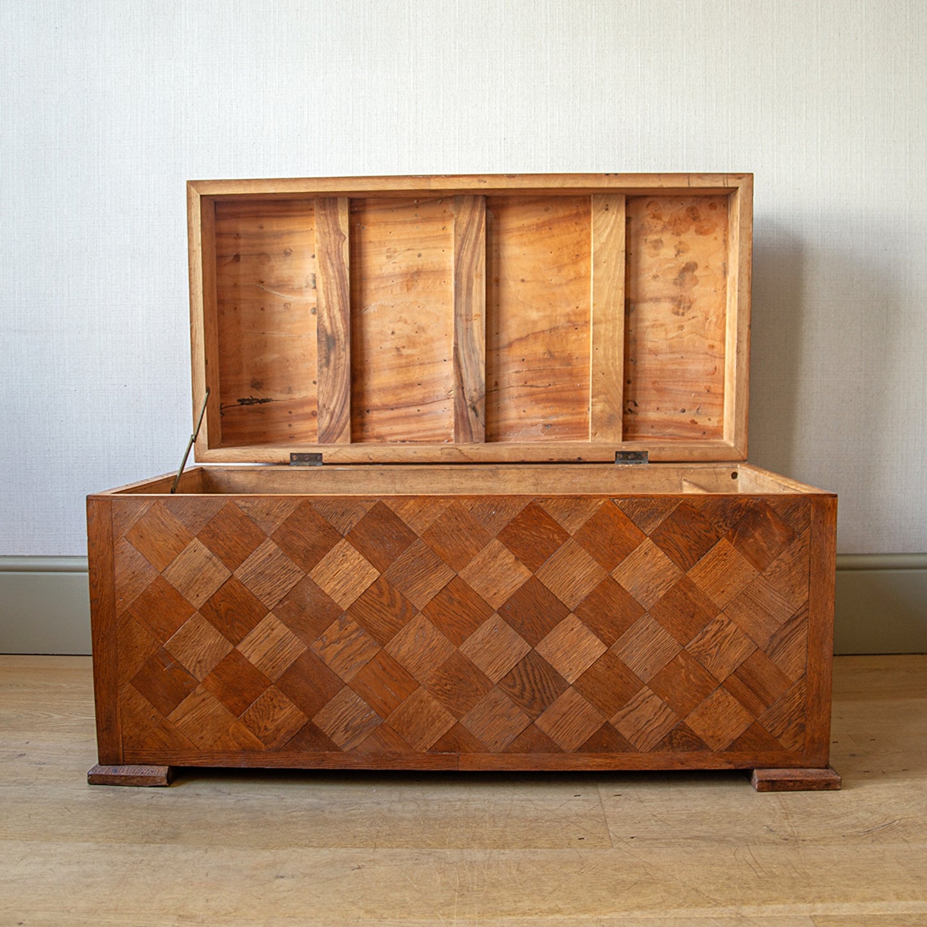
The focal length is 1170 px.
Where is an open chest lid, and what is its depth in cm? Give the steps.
Pixel: (471, 318)
Edges: (193, 323), (749, 314)
Size in pixels = √((749 - 193)² + (323 - 314)²) = 556 px
Actual size ≈ 96.2 cm
Depth = focal length · actual size / size in pixels = 1170 · 96.2 / 556 = 202.4 cm
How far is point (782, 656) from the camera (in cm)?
164.3
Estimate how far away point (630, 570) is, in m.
1.641
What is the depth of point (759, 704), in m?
1.646
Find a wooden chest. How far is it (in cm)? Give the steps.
Pixel: (466, 497)
Edges: (88, 525), (833, 497)
Size in pixels = √((833 - 88)² + (525 - 497)²) = 746 px
Actual size ≈ 106.1 cm
Depth = focal length · actual size / size in pixels = 1170 · 106.1 / 746 = 166.4 cm
